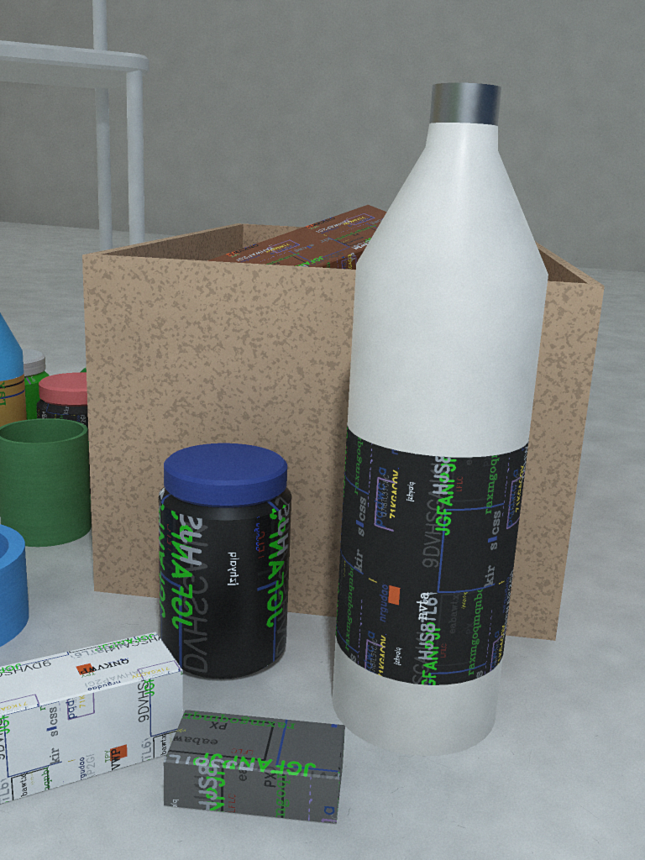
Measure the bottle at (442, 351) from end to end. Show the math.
True size ~ 31.2 cm
Edge pixels: (395, 752), (474, 83)
Apparent size = sqrt((474 - 395)**2 + (752 - 83)**2) = 674 px
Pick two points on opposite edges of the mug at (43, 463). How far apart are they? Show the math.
True size ~ 10.3 cm
Edge pixels: (42, 418), (46, 546)
Apparent size = sqrt((46 - 42)**2 + (546 - 418)**2) = 128 px
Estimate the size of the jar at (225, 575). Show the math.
True size ~ 13.1 cm
Edge pixels: (225, 443), (225, 678)
Apparent size = 678 - 443 = 235 px
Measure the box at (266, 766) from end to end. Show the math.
True size ~ 7.7 cm
Edge pixels: (166, 756), (341, 774)
Apparent size = sqrt((341 - 166)**2 + (774 - 756)**2) = 176 px
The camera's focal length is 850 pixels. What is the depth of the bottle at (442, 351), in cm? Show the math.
Distance from the camera = focal length * true size / apparent size = 850 * 31.2 / 674 = 39.3 cm
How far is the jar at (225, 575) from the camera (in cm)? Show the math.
Distance from the camera = focal length * true size / apparent size = 850 * 13.1 / 235 = 47.4 cm
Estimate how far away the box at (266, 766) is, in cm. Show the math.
Distance from the camera = focal length * true size / apparent size = 850 * 7.7 / 176 = 37.2 cm
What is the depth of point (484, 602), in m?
0.402
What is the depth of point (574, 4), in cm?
284.8
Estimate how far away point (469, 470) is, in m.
0.377
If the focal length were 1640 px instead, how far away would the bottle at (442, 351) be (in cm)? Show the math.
Distance from the camera = focal length * true size / apparent size = 1640 * 31.2 / 674 = 75.9 cm
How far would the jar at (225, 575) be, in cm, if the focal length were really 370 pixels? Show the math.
Distance from the camera = focal length * true size / apparent size = 370 * 13.1 / 235 = 20.6 cm
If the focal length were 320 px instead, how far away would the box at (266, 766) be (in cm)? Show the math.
Distance from the camera = focal length * true size / apparent size = 320 * 7.7 / 176 = 14.0 cm
